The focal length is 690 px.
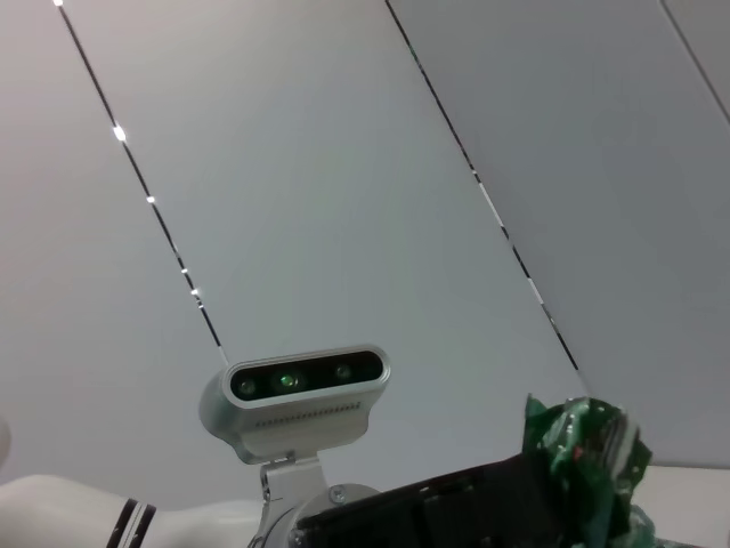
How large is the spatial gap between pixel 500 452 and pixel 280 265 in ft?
1.174

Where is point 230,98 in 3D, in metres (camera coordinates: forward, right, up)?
(0.893, -0.183, 0.228)

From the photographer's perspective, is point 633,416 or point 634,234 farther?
point 633,416

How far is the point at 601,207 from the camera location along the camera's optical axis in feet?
2.392

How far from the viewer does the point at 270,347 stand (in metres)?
0.835

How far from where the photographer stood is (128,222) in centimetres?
83.2

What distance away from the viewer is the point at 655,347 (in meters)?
0.743

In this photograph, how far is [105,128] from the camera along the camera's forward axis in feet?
2.790

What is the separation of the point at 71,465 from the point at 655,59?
709 millimetres

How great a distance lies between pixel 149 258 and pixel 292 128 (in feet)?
0.808

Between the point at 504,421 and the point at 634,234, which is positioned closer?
the point at 634,234

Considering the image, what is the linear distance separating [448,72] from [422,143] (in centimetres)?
9.6

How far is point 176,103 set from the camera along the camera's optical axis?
877 mm

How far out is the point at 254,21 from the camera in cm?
92.4

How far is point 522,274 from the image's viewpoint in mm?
916

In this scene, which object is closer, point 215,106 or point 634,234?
point 634,234

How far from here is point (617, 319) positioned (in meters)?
0.783

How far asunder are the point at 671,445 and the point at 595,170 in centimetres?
32.7

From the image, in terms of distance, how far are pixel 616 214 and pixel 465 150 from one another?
0.276m

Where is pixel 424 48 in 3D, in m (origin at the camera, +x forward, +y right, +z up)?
(0.923, 0.069, 0.302)

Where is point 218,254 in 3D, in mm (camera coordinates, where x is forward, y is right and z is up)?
(846, -189, 26)
